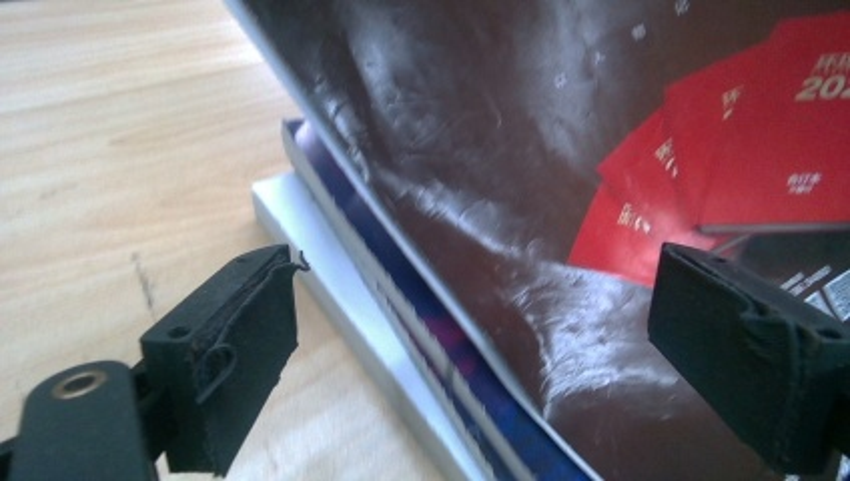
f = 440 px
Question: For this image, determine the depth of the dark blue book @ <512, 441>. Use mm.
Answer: 122mm

